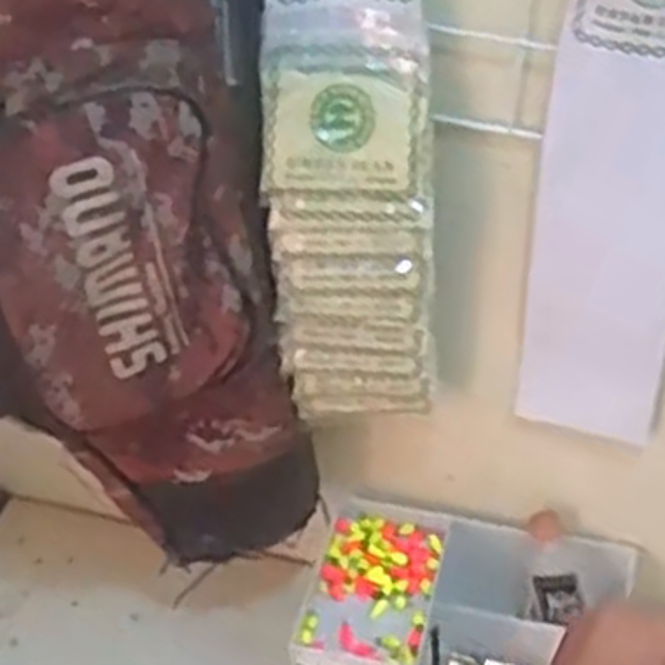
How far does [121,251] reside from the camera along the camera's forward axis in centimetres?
71.1

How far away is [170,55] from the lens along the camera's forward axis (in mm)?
674

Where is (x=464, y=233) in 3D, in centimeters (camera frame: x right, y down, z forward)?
(8.7, -6.5, 81.6)

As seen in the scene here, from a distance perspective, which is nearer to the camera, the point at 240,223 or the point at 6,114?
the point at 6,114

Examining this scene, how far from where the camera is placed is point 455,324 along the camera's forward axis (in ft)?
2.82

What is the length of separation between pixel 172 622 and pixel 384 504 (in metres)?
0.19

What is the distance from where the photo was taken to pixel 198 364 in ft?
2.53

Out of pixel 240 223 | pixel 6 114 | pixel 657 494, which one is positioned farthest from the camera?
pixel 657 494

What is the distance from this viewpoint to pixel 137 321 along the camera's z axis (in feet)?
2.44

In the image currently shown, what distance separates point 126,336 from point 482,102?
9.91 inches

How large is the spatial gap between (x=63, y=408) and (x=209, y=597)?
0.994ft

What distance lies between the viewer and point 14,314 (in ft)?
2.31

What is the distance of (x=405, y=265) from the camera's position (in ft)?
2.47

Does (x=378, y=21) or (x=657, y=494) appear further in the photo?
(x=657, y=494)

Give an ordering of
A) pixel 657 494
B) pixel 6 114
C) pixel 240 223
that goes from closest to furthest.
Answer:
pixel 6 114 → pixel 240 223 → pixel 657 494

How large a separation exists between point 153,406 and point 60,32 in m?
0.24

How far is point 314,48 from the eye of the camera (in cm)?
71.6

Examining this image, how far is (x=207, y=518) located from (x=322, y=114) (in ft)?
1.06

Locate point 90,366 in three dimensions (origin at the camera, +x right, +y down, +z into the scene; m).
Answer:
(-0.142, 0.020, 0.748)

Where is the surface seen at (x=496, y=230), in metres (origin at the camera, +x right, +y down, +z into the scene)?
(0.105, -0.066, 0.796)

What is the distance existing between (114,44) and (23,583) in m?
0.51

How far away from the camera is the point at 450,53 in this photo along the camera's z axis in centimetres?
72.1

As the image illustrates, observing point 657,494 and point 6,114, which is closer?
point 6,114
